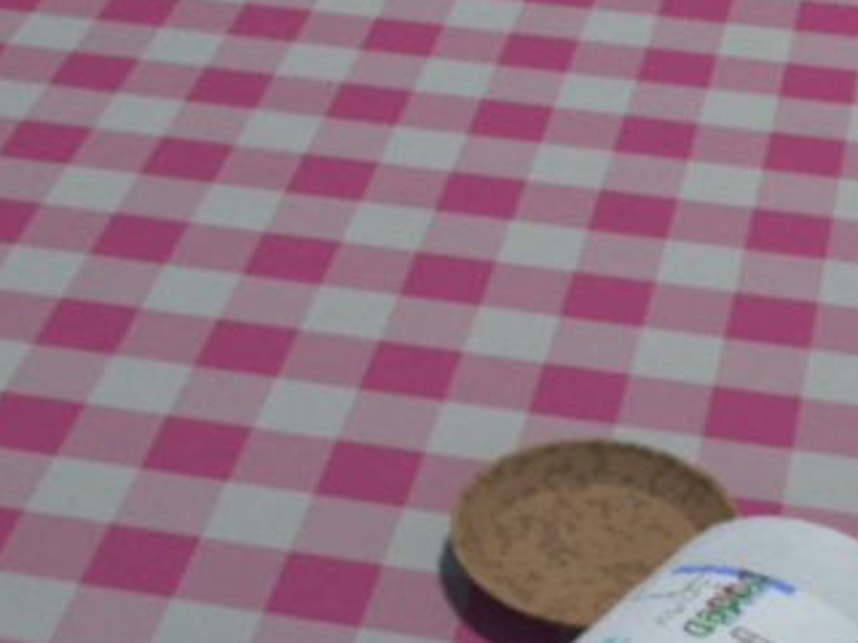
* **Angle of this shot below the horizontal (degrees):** 35
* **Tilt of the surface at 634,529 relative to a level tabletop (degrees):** 0
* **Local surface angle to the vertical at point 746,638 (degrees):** 89
